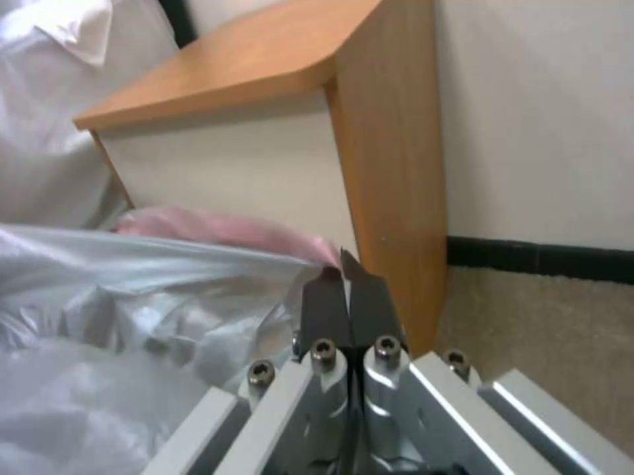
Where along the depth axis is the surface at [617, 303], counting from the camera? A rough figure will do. Approximately 20 inches.
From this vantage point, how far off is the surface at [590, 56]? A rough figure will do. 16 inches, roughly.
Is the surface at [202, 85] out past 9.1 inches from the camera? yes
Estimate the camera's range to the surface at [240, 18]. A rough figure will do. 23 inches or so.
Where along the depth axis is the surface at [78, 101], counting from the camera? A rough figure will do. Roughly 19 inches.
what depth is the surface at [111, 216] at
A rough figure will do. Estimated at 20 inches.
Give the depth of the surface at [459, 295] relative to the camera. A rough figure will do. 24 inches.
